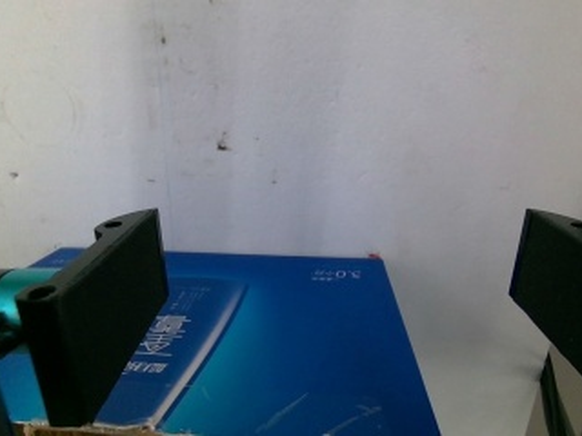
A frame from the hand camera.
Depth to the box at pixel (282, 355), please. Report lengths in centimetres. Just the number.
18.6
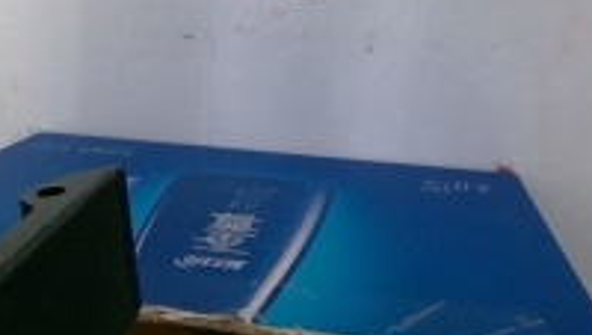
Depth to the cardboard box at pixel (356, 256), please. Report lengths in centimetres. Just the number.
21.8
